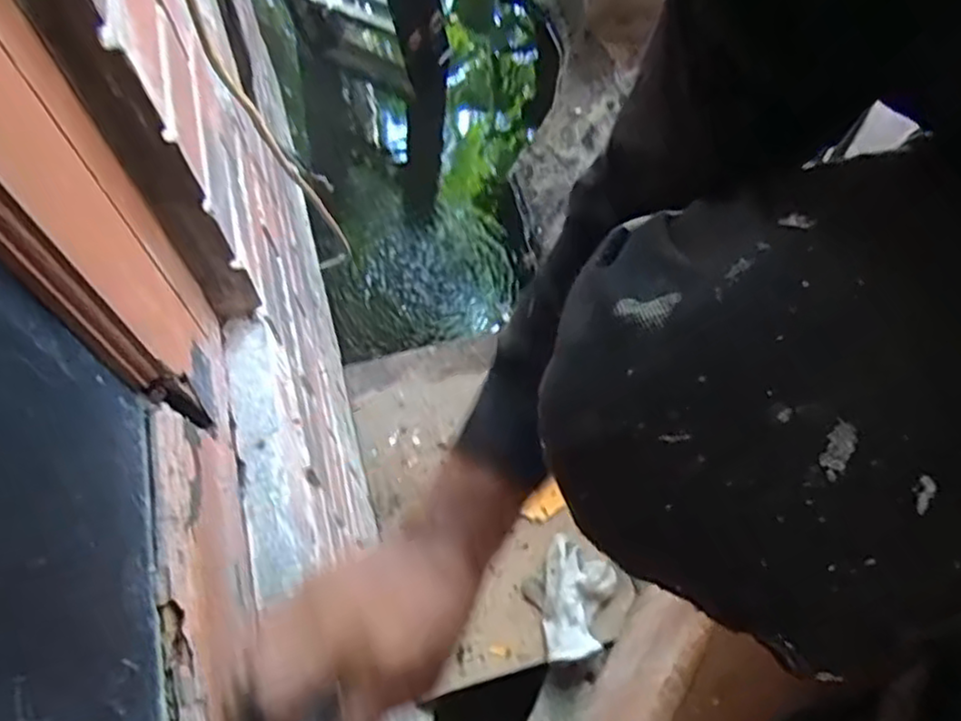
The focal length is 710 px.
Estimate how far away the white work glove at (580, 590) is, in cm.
97.6
